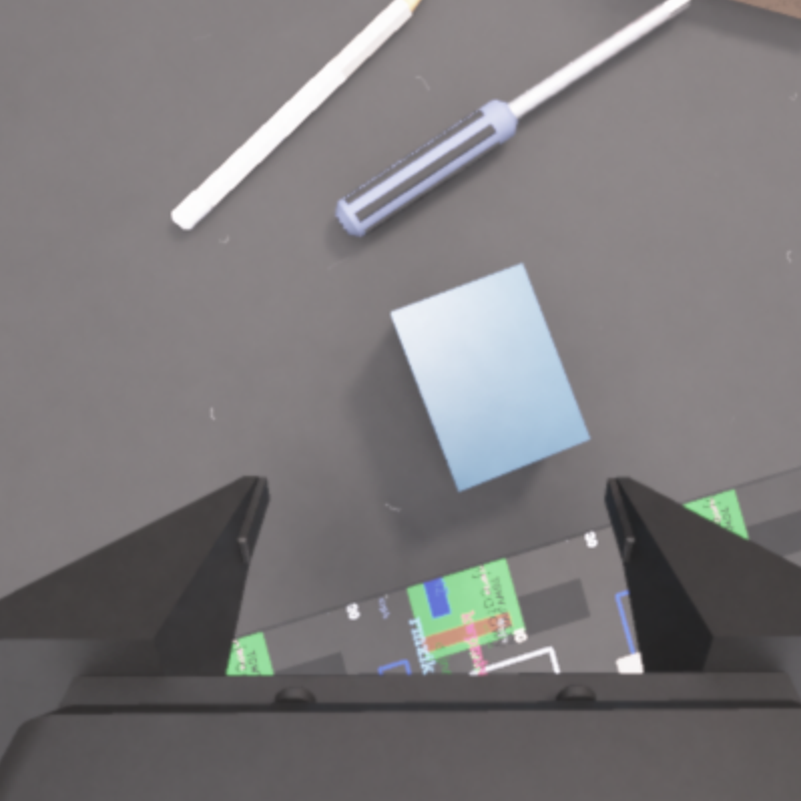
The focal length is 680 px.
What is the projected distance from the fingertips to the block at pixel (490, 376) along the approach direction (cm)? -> 7.6
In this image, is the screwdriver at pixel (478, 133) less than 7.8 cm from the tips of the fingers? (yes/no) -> No
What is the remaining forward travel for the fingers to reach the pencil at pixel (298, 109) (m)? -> 0.150
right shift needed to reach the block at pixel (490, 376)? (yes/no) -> Yes
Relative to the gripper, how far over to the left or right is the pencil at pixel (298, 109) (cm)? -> 5.0 left
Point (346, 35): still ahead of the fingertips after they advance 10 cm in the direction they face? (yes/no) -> Yes
